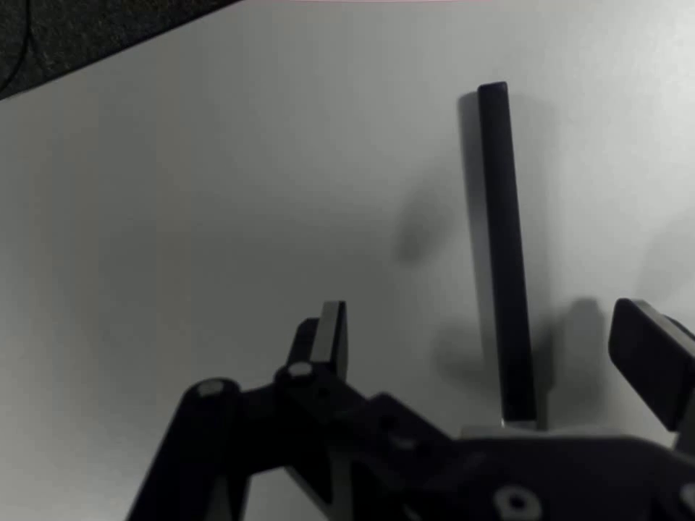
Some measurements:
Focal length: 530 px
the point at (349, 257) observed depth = 19.0 cm
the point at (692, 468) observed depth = 7.4 cm
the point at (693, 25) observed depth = 15.4 cm
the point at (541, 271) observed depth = 17.8 cm
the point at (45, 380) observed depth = 22.5 cm
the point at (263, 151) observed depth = 18.8 cm
